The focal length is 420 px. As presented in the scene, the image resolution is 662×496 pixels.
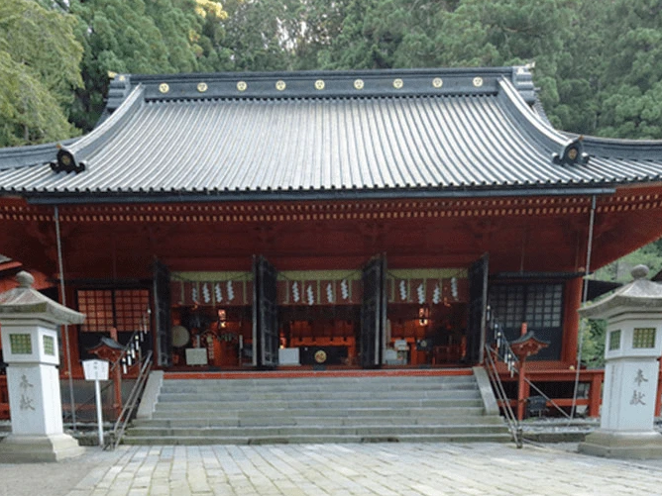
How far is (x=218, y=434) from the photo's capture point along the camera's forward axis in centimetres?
735

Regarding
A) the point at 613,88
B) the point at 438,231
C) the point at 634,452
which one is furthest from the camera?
the point at 613,88

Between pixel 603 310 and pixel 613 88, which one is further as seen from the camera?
pixel 613 88

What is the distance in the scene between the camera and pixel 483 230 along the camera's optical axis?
949 cm

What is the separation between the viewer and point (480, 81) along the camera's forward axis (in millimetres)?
13459

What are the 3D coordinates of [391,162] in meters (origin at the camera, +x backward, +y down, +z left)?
(-9.89, -1.96, -1.41)

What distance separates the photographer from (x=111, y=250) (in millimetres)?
9678

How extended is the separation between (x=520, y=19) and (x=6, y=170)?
2305 cm

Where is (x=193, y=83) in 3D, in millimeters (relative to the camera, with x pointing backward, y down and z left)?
(-13470, -5174, 4327)

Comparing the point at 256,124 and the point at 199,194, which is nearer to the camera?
the point at 199,194

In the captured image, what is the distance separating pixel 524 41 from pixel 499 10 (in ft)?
6.78

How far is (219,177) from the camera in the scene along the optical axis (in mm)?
9303

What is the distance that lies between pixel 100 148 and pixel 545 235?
10998 mm

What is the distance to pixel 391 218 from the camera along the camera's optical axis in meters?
8.87

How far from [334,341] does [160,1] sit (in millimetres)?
17530

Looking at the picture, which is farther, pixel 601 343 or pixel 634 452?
pixel 601 343

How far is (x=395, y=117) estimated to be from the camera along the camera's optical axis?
12.4m

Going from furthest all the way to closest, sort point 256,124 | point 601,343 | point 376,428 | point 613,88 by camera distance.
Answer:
point 613,88 → point 601,343 → point 256,124 → point 376,428

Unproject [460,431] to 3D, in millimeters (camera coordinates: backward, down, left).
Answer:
(-7488, 3272, -2305)

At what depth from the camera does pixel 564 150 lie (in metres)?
9.04

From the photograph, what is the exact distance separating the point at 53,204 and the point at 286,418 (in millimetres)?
5984

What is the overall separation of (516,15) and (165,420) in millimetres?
23860

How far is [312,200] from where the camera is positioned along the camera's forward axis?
8.25 meters
